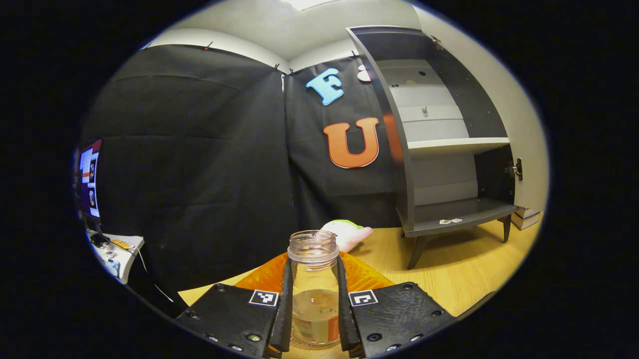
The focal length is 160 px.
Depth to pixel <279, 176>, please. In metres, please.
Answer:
Pixel <279, 176> sits about 0.872 m away.
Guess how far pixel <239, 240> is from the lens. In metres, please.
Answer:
Estimated at 0.672 m.
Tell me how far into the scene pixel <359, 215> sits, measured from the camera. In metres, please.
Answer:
0.745 m from the camera.
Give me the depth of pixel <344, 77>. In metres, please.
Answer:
Roughly 0.862 m from the viewpoint.
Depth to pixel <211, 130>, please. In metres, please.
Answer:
That's 0.625 m.
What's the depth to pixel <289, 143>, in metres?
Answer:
Pixel <289, 143> sits about 0.932 m away.
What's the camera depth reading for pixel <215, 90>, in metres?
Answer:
0.605 m, roughly.
